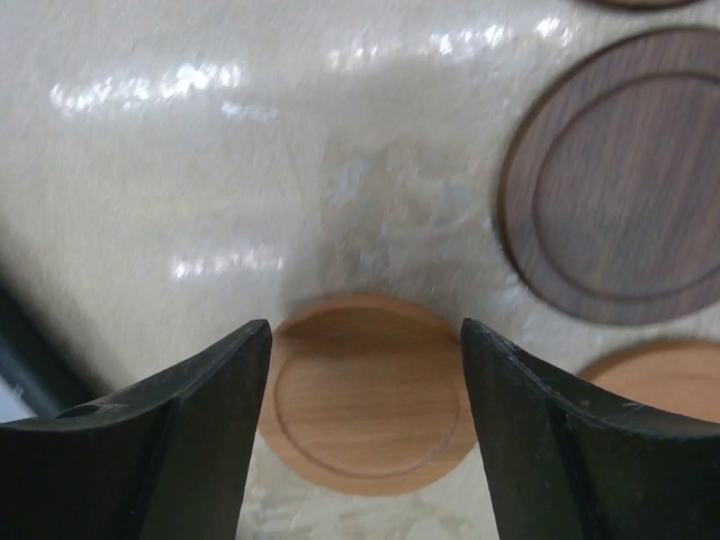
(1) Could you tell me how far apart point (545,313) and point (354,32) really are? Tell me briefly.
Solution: Around 0.111 m, point to point.
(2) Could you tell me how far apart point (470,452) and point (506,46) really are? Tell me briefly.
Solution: Around 0.149 m, point to point.
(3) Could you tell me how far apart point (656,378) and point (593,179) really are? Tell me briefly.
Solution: Around 0.078 m, point to point.
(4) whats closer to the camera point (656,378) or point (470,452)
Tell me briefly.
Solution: That's point (656,378).
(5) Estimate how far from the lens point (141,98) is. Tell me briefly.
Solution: 0.139 m, roughly.
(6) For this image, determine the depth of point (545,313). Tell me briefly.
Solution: I'd estimate 0.156 m.
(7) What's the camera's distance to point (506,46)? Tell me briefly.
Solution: 0.126 m from the camera.
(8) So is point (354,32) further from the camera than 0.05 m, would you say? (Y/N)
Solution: Y
